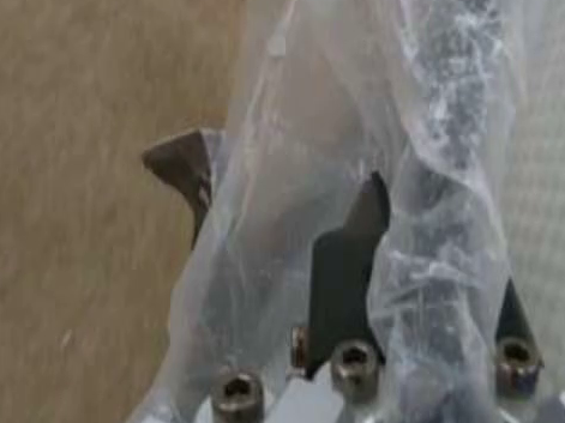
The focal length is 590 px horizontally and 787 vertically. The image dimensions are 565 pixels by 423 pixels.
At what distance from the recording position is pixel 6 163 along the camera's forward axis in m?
0.354

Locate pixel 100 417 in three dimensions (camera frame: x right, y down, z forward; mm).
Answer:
(-97, 84, 326)

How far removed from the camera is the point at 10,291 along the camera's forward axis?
335 mm

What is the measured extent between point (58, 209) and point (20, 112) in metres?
0.052

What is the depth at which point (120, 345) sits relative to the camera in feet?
1.111

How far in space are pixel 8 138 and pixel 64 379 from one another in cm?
11.3

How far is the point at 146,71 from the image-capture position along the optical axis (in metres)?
0.389

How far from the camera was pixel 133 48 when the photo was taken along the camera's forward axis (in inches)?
15.42

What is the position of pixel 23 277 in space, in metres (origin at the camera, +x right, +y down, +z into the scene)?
(-0.142, 0.028, 0.339)

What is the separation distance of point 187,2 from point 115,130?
87 mm

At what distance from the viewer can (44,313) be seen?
33.6cm

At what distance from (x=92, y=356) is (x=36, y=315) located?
0.035 meters

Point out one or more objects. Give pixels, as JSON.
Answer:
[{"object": "bag", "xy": [439, 151]}]

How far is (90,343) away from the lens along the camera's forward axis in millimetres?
336

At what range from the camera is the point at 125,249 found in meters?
0.355
